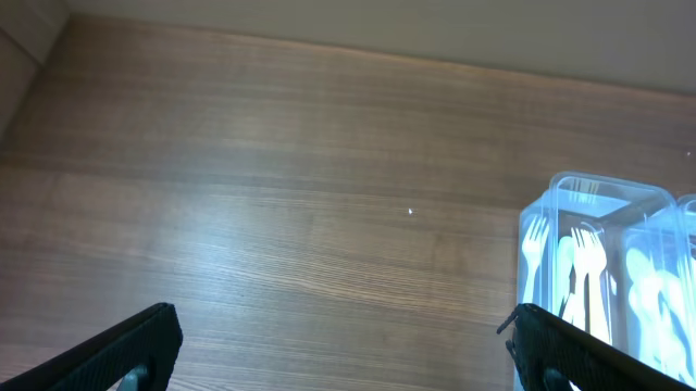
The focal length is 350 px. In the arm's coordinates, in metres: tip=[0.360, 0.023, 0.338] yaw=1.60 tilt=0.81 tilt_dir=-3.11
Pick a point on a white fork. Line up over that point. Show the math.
White fork: at (537, 231)
Where the gripper would land: (348, 326)
Offset right in the image ≈ 0.250 m
Offset up in the image ≈ 0.119 m
Image right, in the arm's axes = (cos(yaw), sin(yaw)) = (cos(1.60), sin(1.60)) = (-0.029, 1.000)
Image up, in the arm's axes = (-sin(yaw), cos(yaw)) = (-1.000, -0.029)
Move = offset right × image right + offset up × image up = 0.250 × (-0.029, 1.000) + 0.119 × (-1.000, -0.029) = (-0.126, 0.247) m
Goal = tip + move = (0.360, 0.023) + (-0.126, 0.247) = (0.234, 0.270) m
Length of the move = √((-0.126)² + 0.247²) = 0.277 m
Lined up before moving (within 0.02 m)? 0.277 ≥ 0.02, so no
